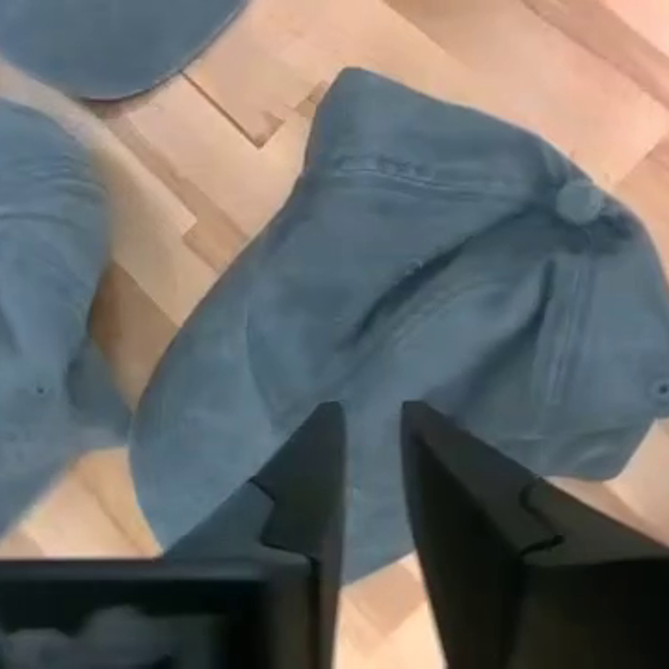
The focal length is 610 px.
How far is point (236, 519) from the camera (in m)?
0.065
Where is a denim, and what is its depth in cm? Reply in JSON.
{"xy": [445, 281], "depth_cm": 26.4}
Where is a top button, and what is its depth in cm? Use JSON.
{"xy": [580, 196], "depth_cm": 25.1}
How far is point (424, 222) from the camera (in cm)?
26.0
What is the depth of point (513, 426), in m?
0.267
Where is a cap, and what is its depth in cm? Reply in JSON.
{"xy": [101, 47], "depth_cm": 30.9}
